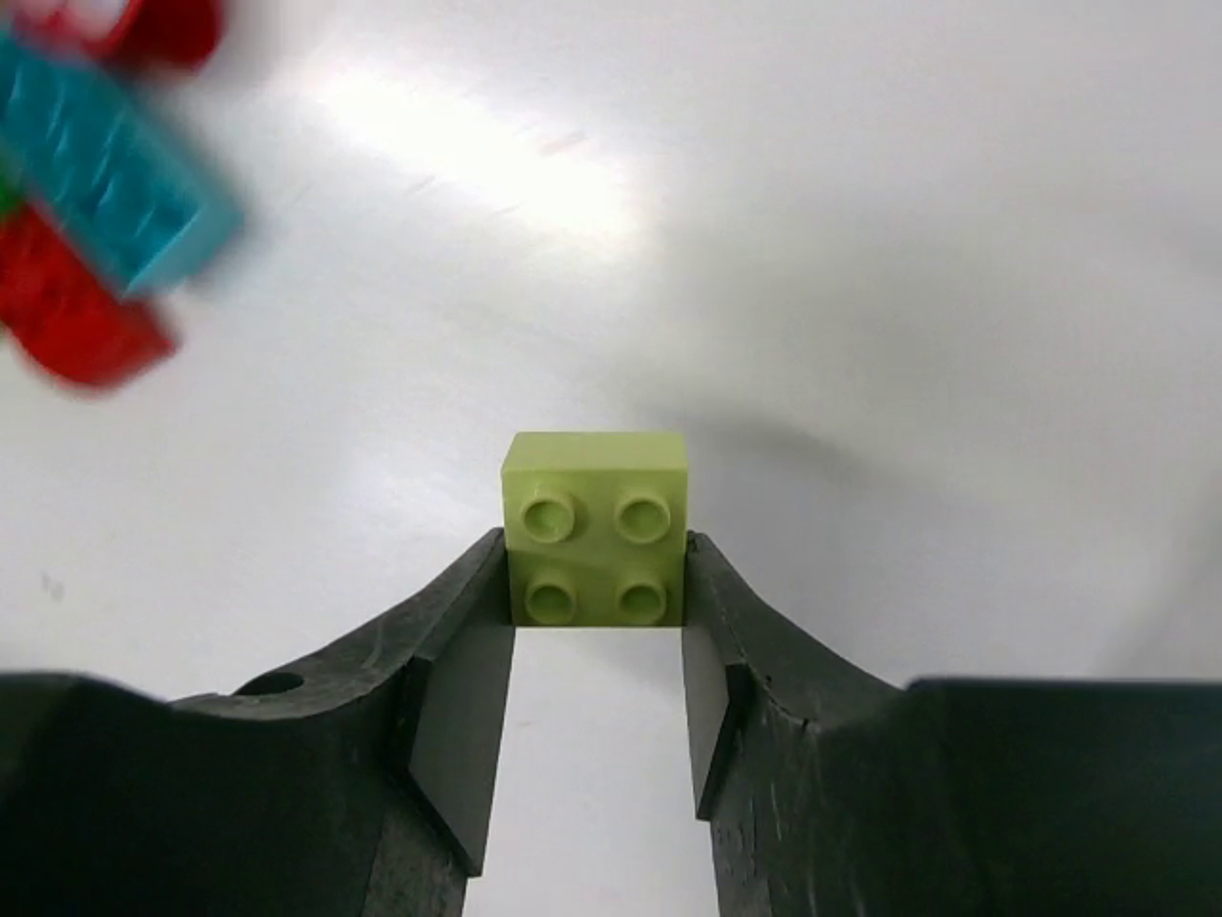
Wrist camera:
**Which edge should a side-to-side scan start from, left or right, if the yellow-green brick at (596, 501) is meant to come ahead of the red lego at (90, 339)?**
Right.

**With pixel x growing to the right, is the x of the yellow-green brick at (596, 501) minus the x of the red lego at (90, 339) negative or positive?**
Positive.

